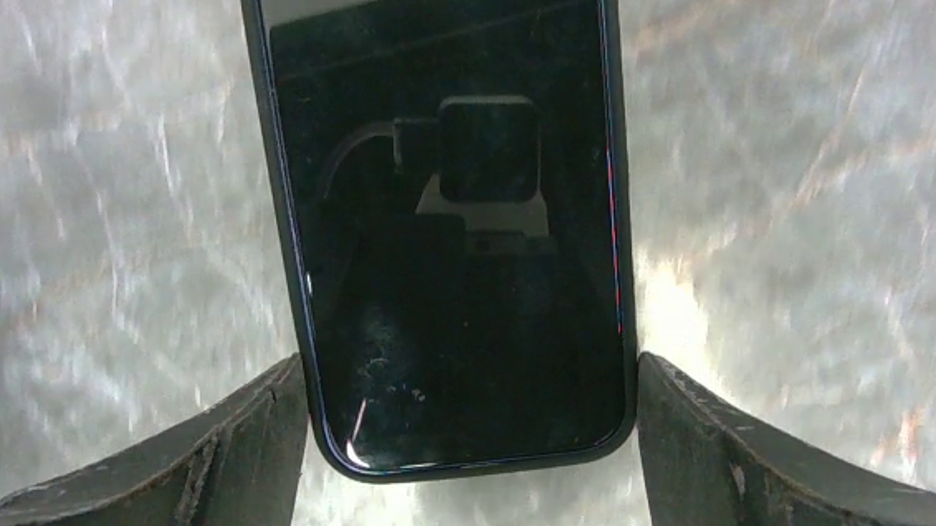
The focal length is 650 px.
how far left or right do the fingers have to go to be in line with the phone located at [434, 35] Close to 0.8 centimetres to the left.
Estimate how far from the lens the phone is. The camera is 13.2 centimetres from the phone.
